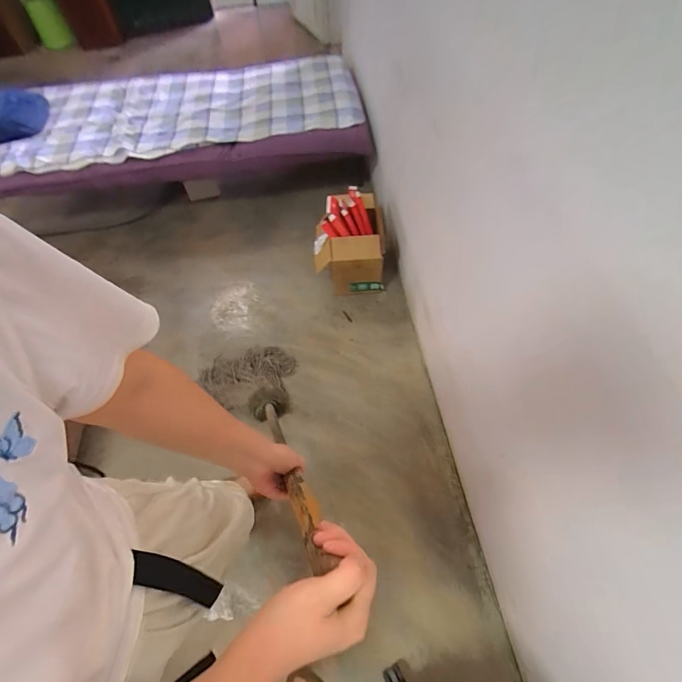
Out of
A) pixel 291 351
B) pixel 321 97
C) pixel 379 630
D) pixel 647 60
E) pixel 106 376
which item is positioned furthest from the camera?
pixel 321 97

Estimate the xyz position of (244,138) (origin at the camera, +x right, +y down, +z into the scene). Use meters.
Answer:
(-0.423, -0.890, 1.657)

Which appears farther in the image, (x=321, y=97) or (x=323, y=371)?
(x=321, y=97)

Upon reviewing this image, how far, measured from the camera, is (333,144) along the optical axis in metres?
1.690

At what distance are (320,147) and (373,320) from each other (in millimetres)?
818

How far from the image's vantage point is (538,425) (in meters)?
1.251

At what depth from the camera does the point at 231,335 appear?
1597mm

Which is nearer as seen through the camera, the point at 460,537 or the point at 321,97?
the point at 460,537

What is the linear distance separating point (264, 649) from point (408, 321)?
1385 mm

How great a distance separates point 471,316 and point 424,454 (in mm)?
575

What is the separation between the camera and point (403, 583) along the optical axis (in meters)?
1.118

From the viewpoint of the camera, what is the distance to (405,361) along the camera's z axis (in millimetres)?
1507

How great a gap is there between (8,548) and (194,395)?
0.756 ft

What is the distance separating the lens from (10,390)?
0.716 ft

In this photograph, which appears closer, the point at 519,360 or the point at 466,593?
the point at 466,593

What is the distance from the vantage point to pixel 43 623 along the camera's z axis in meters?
0.246

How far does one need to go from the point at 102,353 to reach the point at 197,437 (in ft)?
0.578

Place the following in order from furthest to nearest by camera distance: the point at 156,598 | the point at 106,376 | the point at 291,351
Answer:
the point at 291,351 > the point at 156,598 > the point at 106,376

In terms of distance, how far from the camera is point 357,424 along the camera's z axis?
138.3cm

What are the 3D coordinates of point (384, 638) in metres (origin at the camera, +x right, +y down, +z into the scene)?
(0.118, 0.819, 1.037)

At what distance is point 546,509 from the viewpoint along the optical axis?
3.730 ft

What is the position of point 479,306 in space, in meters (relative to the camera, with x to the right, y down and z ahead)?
(0.541, -0.133, 1.471)

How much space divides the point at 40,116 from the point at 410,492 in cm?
242.6
